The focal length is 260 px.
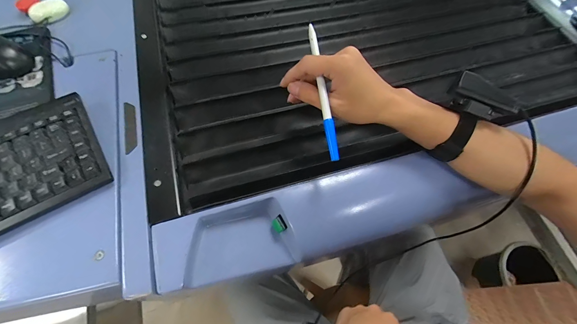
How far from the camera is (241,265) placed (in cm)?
32.5

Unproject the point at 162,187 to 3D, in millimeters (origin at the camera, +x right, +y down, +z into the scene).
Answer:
(-154, 32, 325)

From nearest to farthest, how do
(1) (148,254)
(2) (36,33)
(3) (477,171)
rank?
(1) (148,254) < (3) (477,171) < (2) (36,33)

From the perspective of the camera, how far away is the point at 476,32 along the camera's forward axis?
49.9 centimetres

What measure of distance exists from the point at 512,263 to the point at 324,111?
112.4 centimetres

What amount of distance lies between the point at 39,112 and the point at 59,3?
28.6cm

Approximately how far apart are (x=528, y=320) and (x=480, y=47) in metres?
0.656

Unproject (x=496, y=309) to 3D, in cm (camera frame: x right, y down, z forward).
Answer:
(54.1, 38.4, 68.8)

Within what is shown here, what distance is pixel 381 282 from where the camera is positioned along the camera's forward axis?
20.74 inches

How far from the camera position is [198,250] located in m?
0.316

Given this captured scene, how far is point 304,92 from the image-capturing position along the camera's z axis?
31.6cm

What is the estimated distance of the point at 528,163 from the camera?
31.2cm

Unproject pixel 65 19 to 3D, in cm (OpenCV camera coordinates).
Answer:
(-39.7, -25.5, 47.1)

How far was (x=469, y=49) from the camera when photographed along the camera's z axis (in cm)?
45.8

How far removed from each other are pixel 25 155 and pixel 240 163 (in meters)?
0.250

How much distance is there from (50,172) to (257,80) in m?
0.291

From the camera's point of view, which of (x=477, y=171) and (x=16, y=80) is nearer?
(x=477, y=171)

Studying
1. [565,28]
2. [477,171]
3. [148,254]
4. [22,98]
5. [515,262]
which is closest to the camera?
[148,254]

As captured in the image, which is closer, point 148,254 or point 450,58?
point 148,254

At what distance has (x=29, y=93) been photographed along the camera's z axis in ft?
1.233

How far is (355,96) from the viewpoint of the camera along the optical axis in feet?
0.959

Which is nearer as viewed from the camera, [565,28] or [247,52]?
[247,52]

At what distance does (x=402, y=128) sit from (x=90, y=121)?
402 millimetres
